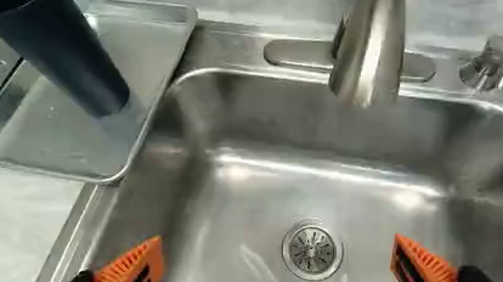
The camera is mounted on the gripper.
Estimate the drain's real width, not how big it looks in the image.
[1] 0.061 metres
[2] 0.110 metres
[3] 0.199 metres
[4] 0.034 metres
[2] 0.110 metres
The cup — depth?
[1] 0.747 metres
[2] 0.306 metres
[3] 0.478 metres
[2] 0.306 metres
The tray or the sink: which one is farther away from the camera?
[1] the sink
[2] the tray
[1] the sink
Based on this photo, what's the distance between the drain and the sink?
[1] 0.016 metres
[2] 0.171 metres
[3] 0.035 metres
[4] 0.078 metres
[2] 0.171 metres
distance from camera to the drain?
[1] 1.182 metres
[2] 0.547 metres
[2] 0.547 metres
